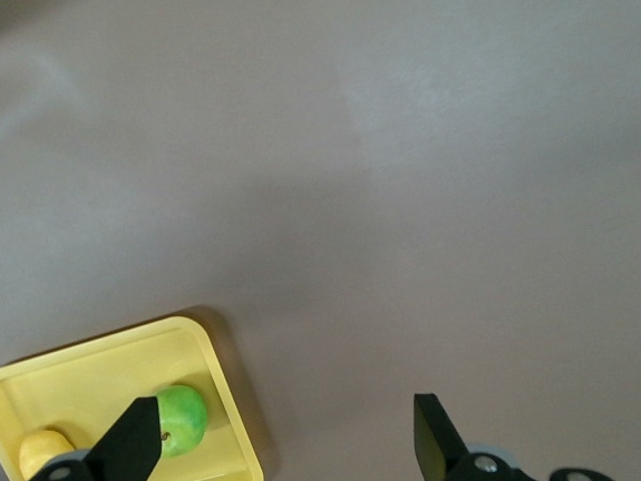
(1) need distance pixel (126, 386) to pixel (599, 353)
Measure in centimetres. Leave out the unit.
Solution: 59.2
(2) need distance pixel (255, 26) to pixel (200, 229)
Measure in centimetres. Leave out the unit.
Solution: 23.5
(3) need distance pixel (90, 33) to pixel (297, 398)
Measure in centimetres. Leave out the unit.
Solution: 49.1
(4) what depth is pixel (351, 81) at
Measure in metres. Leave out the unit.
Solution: 0.468
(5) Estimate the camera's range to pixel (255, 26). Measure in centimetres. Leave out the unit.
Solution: 46.2
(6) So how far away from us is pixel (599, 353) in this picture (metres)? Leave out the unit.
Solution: 0.513
